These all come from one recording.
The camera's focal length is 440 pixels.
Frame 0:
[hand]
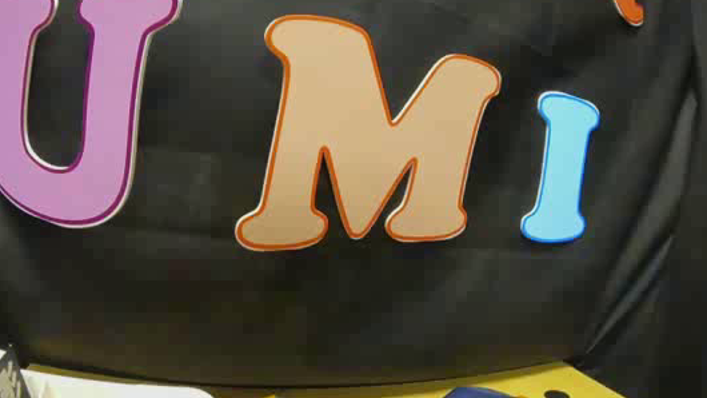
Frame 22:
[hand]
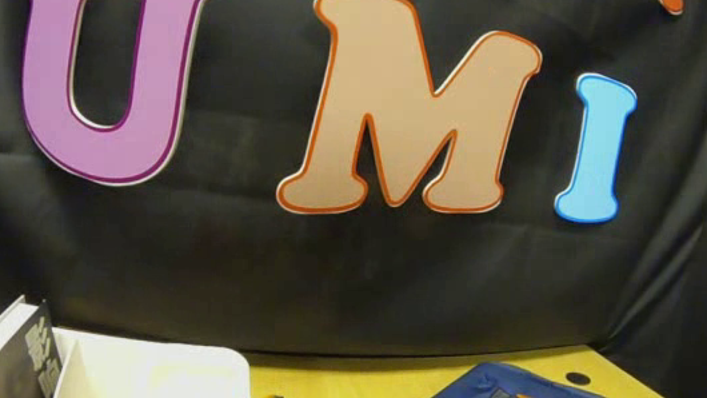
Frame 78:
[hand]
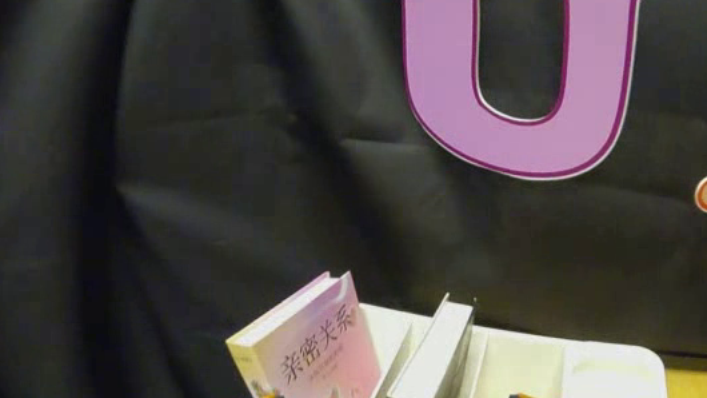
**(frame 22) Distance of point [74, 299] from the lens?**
about 55.7 cm

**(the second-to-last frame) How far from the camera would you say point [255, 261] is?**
about 54.5 cm

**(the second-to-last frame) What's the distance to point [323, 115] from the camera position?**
about 47.9 cm

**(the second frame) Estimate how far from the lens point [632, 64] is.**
about 56.7 cm

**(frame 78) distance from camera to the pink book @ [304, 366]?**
about 32.9 cm

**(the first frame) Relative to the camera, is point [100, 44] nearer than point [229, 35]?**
yes

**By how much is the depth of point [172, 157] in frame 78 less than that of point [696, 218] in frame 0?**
20.2 cm

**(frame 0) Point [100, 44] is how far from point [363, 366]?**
about 61.7 cm

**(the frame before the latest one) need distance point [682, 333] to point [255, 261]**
about 94.1 cm

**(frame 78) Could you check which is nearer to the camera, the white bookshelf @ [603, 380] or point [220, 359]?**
the white bookshelf @ [603, 380]

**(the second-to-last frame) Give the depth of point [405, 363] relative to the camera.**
about 71.0 cm

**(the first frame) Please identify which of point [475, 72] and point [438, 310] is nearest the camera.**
point [475, 72]

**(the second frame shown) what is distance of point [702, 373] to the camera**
about 63.9 cm

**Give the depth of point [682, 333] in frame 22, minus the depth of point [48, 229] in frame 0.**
30.1 cm

